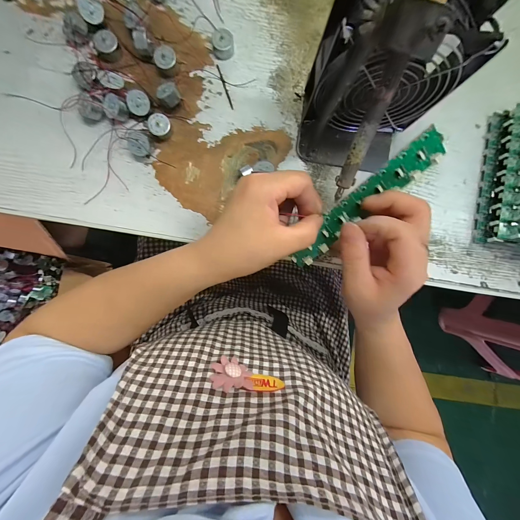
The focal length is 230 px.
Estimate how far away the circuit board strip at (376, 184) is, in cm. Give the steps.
Opposite edges: (292, 260), (442, 135)
True size ≈ 17.7 cm
Size in the image = √((442 − 292)² + (260 − 135)²) = 195 px
Depth = focal length × true size / size in the image = 230 × 17.7 / 195 = 20.9 cm
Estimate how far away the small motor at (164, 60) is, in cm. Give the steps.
Opposite edges: (164, 44), (164, 76)
True size ≈ 3.5 cm
Size in the image = 76 − 44 = 32 px
Depth = focal length × true size / size in the image = 230 × 3.5 / 32 = 25.2 cm
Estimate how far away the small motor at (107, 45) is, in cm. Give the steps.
Opposite edges: (106, 28), (106, 61)
True size ≈ 3.5 cm
Size in the image = 61 − 28 = 33 px
Depth = focal length × true size / size in the image = 230 × 3.5 / 33 = 24.4 cm
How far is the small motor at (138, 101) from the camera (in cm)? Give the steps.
Opposite edges: (138, 89), (138, 117)
True size ≈ 3.0 cm
Size in the image = 117 − 89 = 28 px
Depth = focal length × true size / size in the image = 230 × 3.0 / 28 = 24.6 cm
